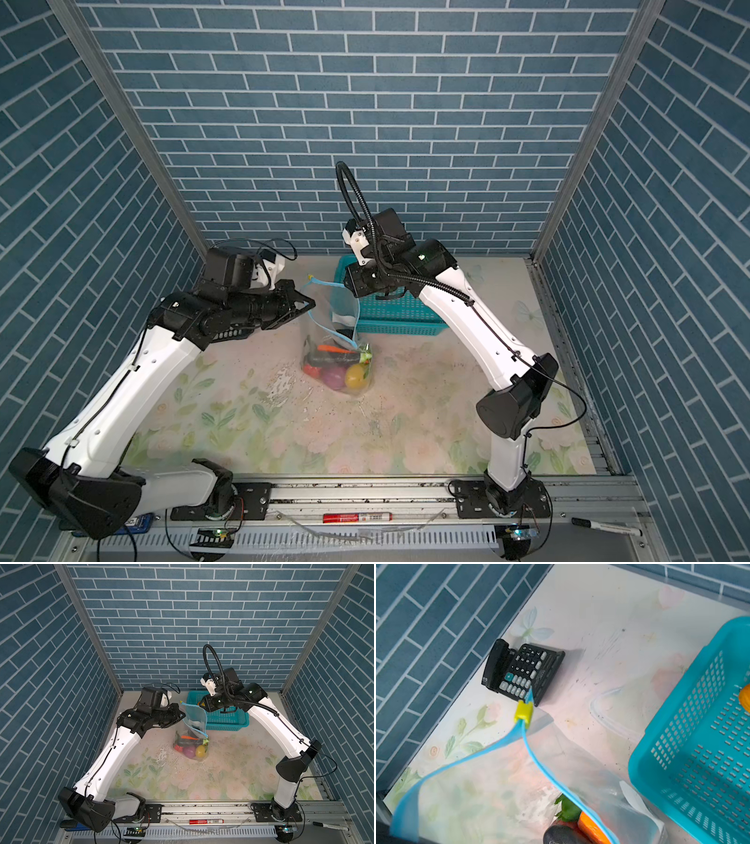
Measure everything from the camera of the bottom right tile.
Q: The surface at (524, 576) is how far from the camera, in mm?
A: 713 mm
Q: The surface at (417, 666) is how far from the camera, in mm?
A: 622 mm
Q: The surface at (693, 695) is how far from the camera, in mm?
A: 328 mm
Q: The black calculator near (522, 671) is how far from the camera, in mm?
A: 566 mm
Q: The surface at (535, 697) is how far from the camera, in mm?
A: 519 mm
